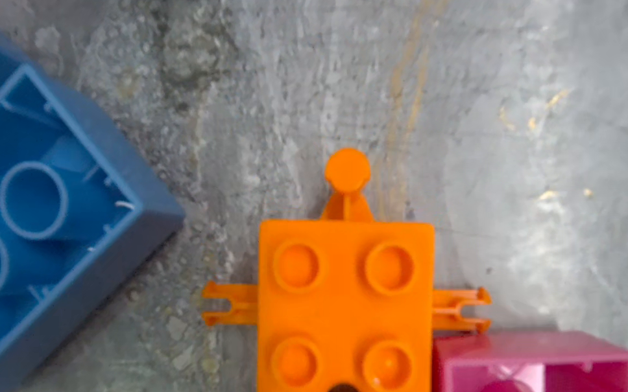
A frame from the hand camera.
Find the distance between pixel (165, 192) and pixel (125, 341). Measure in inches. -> 1.4in
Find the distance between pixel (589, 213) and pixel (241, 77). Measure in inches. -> 3.2in
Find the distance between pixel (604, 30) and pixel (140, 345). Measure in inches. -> 4.7in
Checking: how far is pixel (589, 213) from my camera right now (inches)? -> 3.6in
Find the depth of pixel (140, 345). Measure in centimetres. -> 10.1cm
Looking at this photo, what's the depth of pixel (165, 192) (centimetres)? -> 9.8cm
